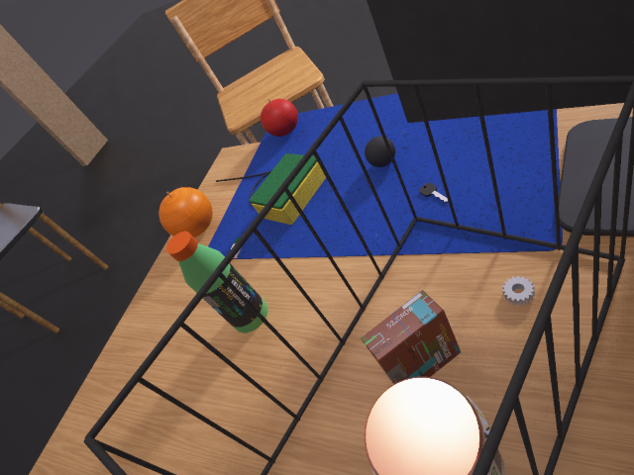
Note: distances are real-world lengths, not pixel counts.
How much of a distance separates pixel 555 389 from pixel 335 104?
7.785 feet

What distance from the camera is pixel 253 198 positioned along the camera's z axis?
0.663 metres

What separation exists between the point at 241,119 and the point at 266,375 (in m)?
1.485

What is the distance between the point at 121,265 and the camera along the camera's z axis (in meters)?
2.357

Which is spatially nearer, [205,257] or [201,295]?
[201,295]

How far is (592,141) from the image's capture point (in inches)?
20.29

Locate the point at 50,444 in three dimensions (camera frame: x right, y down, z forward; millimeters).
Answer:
(-339, 263, 575)

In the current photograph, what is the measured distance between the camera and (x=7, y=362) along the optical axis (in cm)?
222.4

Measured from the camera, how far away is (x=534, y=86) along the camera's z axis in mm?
436

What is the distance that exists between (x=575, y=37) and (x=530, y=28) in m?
0.037

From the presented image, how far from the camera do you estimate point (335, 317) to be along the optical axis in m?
0.520

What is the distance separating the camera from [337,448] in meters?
0.424

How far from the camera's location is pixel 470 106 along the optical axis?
0.481 m

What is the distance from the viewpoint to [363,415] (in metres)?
0.434

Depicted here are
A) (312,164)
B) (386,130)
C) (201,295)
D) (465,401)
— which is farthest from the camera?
(386,130)

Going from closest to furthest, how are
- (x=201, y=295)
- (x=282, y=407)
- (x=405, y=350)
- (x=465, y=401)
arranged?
(x=465, y=401), (x=201, y=295), (x=405, y=350), (x=282, y=407)

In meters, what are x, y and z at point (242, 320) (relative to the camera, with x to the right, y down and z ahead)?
(-0.089, 0.098, 0.539)

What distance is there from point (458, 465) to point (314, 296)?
29.3 centimetres

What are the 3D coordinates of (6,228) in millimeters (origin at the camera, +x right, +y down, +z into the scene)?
(-1438, -44, 2100)

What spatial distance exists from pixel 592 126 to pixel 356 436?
1.440 ft

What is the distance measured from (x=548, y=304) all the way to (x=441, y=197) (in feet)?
1.171

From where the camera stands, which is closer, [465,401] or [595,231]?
[595,231]
